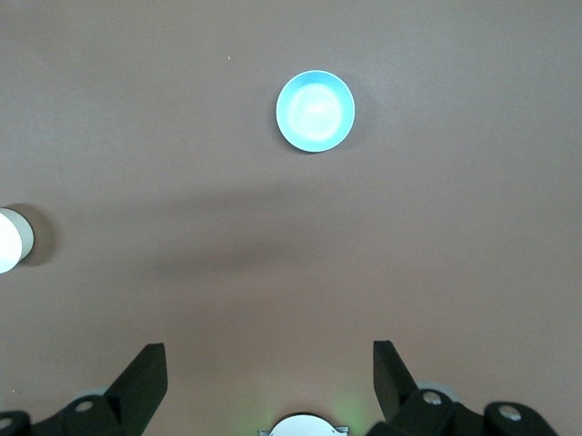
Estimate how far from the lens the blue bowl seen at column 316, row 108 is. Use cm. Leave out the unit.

57.1

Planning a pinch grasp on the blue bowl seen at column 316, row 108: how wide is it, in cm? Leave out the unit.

12.2

